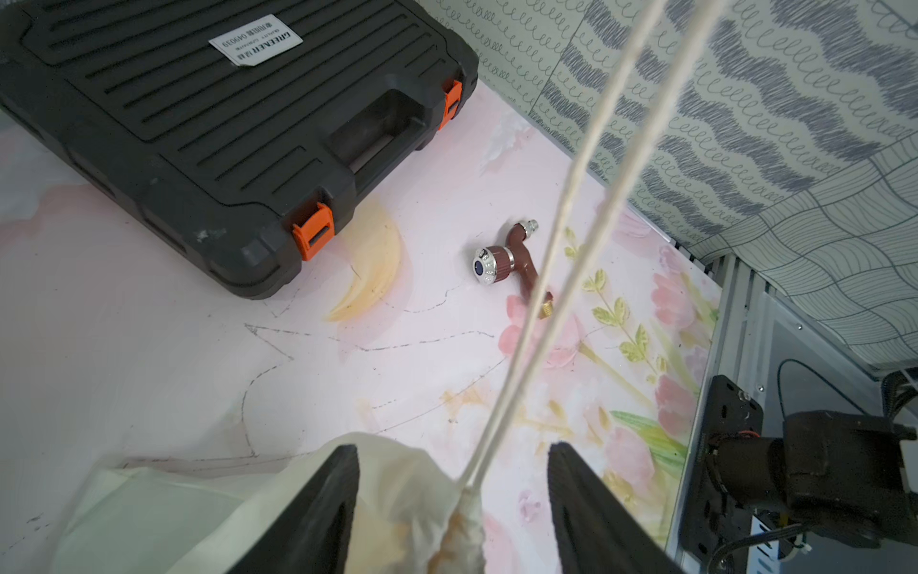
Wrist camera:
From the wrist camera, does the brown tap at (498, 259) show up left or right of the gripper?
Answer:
It's right for the brown tap at (498, 259).
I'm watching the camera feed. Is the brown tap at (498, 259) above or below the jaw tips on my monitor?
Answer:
In the image, the brown tap at (498, 259) is above the jaw tips.
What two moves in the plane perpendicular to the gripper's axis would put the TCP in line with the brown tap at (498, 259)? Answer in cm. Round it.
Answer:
It's 5 cm to the right and 5 cm down in the gripper's frame.
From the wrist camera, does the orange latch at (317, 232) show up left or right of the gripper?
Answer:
It's left for the orange latch at (317, 232).
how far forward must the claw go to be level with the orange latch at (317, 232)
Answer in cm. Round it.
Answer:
20 cm in the pointing direction.
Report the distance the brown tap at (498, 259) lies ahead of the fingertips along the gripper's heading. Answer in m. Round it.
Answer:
0.25 m along the approach axis.
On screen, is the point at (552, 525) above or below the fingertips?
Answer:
The point at (552, 525) appears below the fingertips in the shot.
